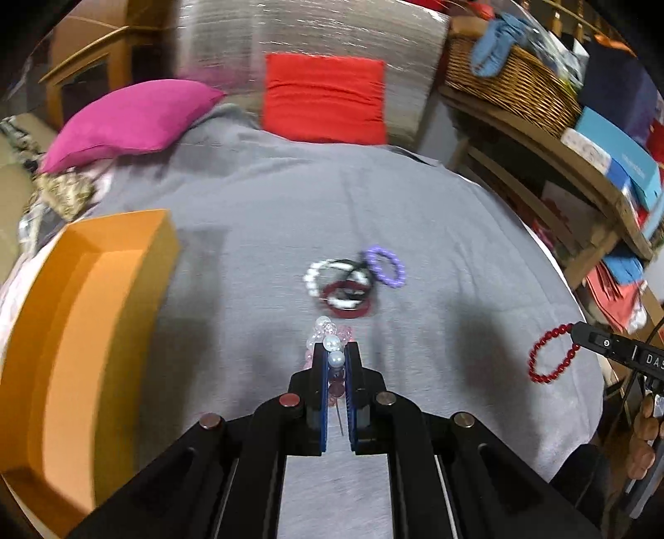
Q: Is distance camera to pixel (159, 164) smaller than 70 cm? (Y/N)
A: Y
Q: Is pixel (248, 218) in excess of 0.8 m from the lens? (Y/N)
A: N
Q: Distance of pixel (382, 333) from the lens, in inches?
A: about 9.7 in
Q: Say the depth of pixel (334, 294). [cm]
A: about 25.8 cm
